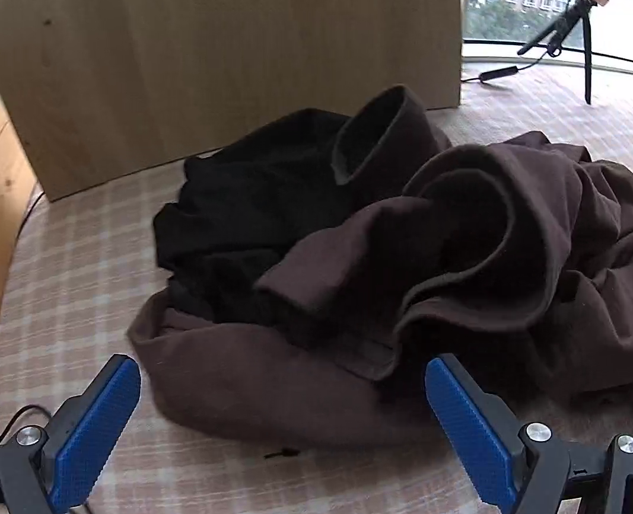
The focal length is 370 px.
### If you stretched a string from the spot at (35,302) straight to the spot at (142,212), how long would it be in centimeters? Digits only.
14.1

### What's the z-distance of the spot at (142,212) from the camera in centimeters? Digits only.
32.5

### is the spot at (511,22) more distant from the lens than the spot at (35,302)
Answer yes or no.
Yes

